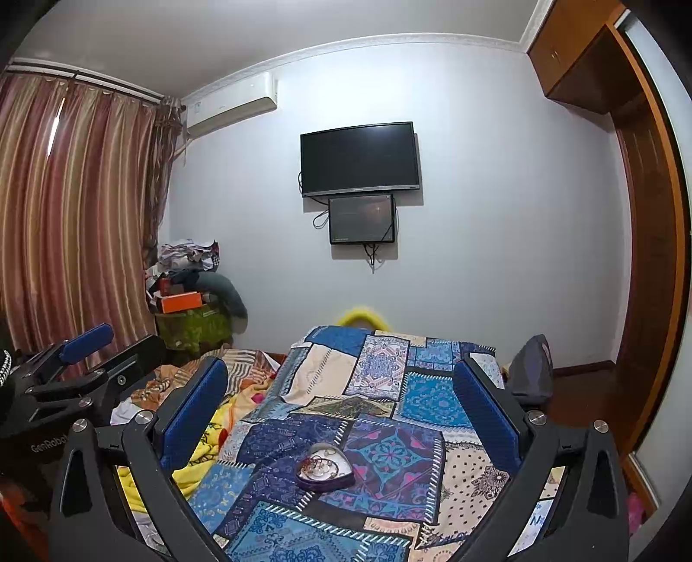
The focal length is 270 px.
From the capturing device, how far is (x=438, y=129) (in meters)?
1.395

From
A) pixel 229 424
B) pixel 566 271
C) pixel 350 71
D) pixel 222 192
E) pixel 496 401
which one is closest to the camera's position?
pixel 496 401

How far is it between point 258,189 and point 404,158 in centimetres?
102.8

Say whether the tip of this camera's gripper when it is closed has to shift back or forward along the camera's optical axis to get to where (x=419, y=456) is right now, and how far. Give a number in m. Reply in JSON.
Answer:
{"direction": "forward", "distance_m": 0.283}

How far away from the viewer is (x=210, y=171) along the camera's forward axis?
1.870 meters

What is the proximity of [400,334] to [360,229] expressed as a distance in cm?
76.3

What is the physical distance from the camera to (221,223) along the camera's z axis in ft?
6.231

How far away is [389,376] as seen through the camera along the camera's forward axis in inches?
32.67

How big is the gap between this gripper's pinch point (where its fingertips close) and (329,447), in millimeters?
419

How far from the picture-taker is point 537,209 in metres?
1.298

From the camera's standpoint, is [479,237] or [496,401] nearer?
[496,401]

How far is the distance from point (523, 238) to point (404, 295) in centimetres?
86.9

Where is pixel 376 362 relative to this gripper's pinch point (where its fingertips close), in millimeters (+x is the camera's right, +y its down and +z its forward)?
(133, 231, 767)

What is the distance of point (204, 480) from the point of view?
412 millimetres

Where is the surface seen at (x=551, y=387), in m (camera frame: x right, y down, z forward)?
(1.275, 0.606, 1.120)

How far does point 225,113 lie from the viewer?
1637 mm

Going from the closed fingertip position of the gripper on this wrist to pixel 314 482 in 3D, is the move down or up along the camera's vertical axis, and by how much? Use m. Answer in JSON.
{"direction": "down", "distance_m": 0.288}

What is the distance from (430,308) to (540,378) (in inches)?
33.70

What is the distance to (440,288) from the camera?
1564 mm

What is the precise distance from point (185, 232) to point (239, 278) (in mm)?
708

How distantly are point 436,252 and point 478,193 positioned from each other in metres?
0.469

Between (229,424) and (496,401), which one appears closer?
(496,401)

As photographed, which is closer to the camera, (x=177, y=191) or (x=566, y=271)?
(x=566, y=271)

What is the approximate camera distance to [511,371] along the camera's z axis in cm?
135.6

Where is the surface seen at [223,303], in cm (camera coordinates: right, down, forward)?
(-82.6, 12.7, 182.3)

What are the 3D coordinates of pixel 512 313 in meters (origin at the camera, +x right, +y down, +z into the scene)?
(1.130, 0.179, 1.449)

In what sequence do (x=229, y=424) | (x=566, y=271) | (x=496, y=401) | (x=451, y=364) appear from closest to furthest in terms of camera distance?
(x=496, y=401) → (x=229, y=424) → (x=451, y=364) → (x=566, y=271)
